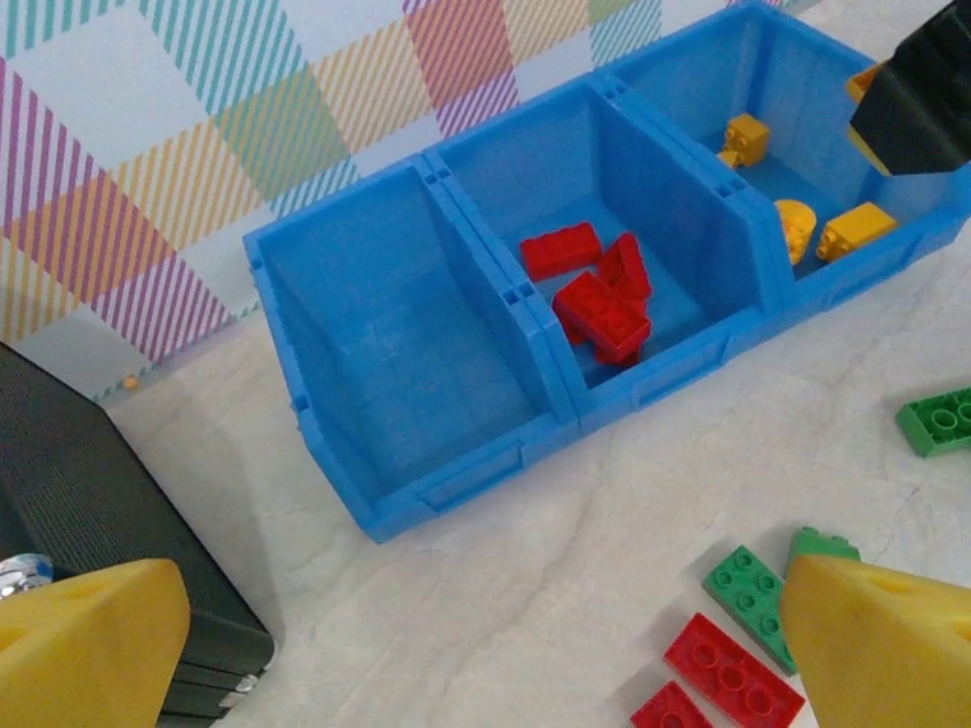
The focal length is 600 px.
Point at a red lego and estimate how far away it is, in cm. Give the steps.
Pixel: (554, 254)
Endpoints: (556, 232), (567, 270)
Apparent size = sqrt((567 - 556)**2 + (270 - 232)**2) = 40 px
Actual size ~ 3.4 cm
Distance = focal length * actual size / apparent size = 600 * 3.4 / 40 = 51.0 cm
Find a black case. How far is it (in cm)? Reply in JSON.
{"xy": [82, 504], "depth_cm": 30.8}
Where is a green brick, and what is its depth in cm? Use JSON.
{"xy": [744, 584], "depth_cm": 34.0}
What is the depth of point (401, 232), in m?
0.485
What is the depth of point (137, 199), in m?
0.467
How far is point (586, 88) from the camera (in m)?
0.465
